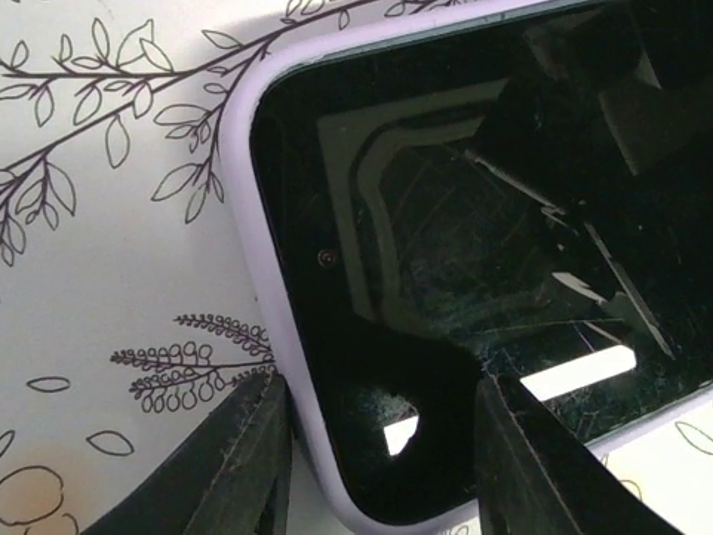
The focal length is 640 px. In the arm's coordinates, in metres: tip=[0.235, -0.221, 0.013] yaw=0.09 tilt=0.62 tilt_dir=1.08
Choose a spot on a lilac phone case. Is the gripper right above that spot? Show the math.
Lilac phone case: at (240, 180)
Where the gripper would land: (376, 402)
Gap right in the image: about -0.020 m
Gap up in the image: about 0.034 m
Image right, in the arm's axes = (cos(yaw), sin(yaw)) = (cos(0.09), sin(0.09)) = (0.996, 0.090)
Image up, in the arm's axes = (-sin(yaw), cos(yaw)) = (-0.090, 0.996)
Move = gap right * image right + gap up * image up = -0.020 * (0.996, 0.090) + 0.034 * (-0.090, 0.996) = (-0.023, 0.032) m
Target = tip + move = (0.235, -0.221) + (-0.023, 0.032) = (0.212, -0.189) m
Length of the move = sqrt((-0.023)^2 + 0.032^2) = 0.039 m
Lined up (within 0.02 m)? 0.039 >= 0.02, so no
